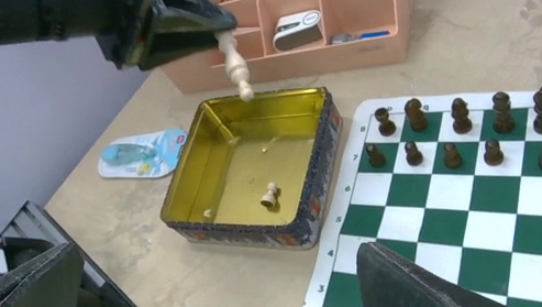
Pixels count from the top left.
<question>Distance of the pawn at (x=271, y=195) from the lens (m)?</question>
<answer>0.522</answer>
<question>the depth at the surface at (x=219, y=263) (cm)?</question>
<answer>52.1</answer>
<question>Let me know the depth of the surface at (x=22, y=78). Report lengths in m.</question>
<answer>0.674</answer>
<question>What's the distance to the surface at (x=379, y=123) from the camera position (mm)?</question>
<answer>522</answer>
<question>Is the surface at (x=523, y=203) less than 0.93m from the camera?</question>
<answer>yes</answer>
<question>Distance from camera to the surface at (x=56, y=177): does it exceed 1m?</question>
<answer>no</answer>
